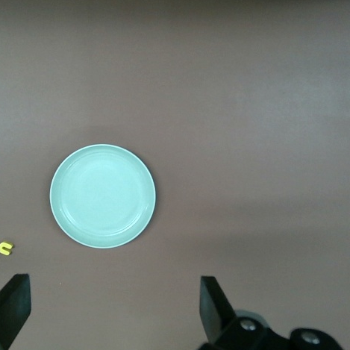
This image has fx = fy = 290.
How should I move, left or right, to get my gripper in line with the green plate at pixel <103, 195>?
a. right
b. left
b. left
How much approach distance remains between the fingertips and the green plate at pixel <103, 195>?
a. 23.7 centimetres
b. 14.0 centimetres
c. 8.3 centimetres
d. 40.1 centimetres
d. 40.1 centimetres
